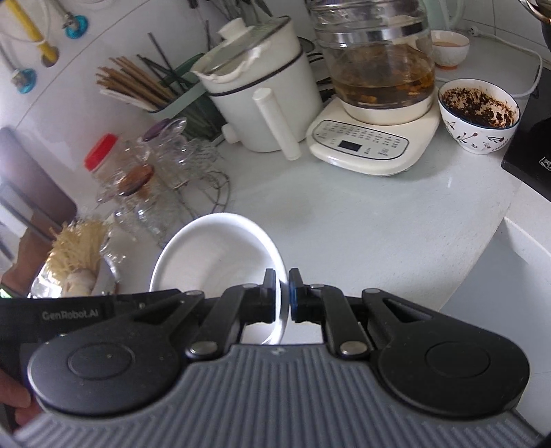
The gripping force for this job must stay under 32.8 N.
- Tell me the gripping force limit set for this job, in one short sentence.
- The gripping force limit is 32.8 N.
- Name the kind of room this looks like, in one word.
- Kitchen
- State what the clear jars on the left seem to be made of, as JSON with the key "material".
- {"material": "glass"}
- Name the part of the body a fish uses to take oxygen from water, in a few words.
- Its gills
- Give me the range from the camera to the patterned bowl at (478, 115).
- The distance between the lens and the patterned bowl at (478, 115) is 275 millimetres.
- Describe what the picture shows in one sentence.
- A black gripper reaches over a pale countertop around a white bowl, with glass jars, a white lidded pot, a glass kettle on a white base and a bowl of dark contents further back.
